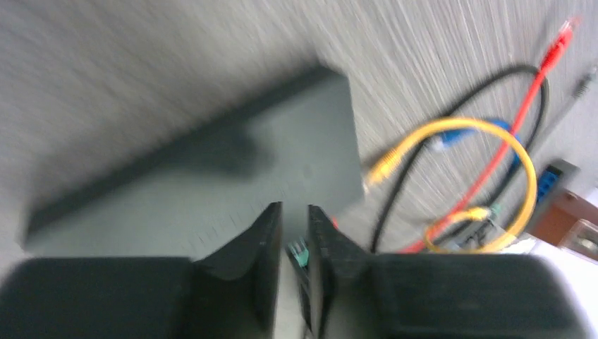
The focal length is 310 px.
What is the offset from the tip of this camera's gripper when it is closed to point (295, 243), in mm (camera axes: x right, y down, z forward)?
(1, 31, 57)

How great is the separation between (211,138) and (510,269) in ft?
0.413

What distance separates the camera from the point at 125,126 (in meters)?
0.137

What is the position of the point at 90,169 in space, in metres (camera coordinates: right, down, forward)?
(-0.096, 0.000, 0.139)

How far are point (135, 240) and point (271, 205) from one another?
6.7 cm

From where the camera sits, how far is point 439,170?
31.3 centimetres

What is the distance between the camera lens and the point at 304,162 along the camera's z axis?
170 millimetres

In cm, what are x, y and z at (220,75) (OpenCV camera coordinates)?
(-3.8, -4.6, 14.6)

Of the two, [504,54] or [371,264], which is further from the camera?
[504,54]

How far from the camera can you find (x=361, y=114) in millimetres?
210

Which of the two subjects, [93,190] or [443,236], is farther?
[443,236]

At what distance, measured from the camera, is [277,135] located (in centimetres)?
15.2

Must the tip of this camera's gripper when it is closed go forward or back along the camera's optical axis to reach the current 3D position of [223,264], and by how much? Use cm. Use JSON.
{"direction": "back", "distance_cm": 7.6}

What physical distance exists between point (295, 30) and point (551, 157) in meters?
0.525

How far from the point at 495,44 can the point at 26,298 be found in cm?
31.0

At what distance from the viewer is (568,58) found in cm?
32.7

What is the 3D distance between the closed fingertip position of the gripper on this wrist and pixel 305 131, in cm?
4.0

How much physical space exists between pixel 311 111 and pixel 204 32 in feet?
0.200

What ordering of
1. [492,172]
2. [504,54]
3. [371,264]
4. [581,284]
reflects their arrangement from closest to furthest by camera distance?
[371,264] → [504,54] → [492,172] → [581,284]

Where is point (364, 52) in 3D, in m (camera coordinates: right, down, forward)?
(0.039, -0.071, 0.183)

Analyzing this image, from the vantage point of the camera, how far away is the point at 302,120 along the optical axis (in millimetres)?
154

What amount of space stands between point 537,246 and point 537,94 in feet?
2.341

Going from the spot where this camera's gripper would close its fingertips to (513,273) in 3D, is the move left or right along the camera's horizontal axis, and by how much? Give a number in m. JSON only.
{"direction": "right", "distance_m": 0.026}

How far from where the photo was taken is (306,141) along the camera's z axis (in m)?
0.163

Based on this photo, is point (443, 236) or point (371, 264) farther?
point (443, 236)

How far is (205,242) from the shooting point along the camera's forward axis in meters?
0.164

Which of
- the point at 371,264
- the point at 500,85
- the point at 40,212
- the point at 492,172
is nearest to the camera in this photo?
the point at 371,264
